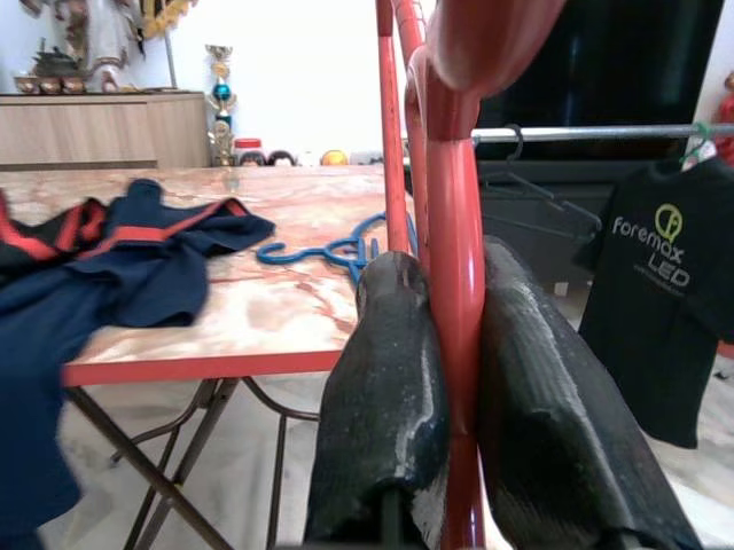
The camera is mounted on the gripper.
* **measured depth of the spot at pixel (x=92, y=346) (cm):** 32.5
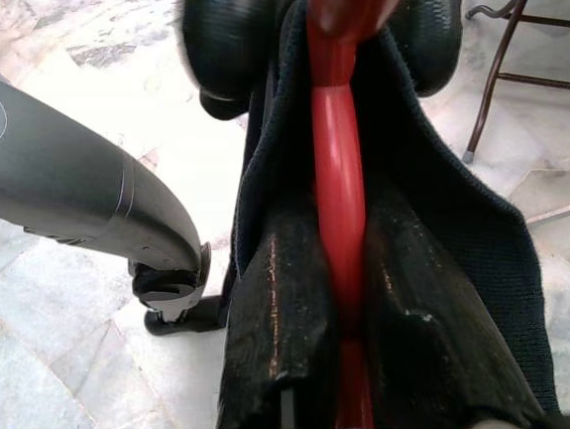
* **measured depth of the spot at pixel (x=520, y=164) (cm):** 101.2
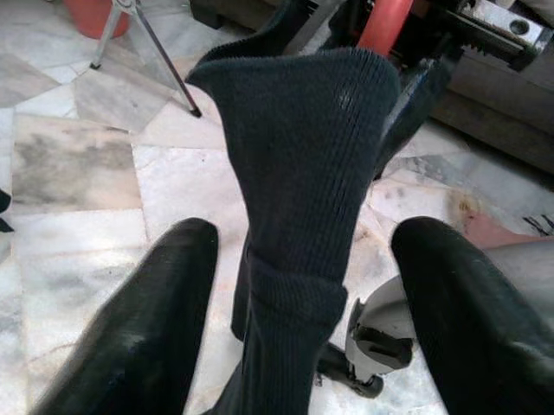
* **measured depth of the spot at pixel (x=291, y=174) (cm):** 8.3
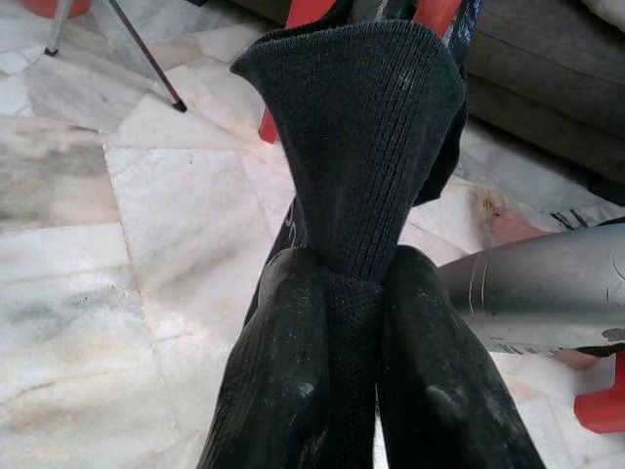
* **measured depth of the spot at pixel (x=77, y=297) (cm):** 81.3
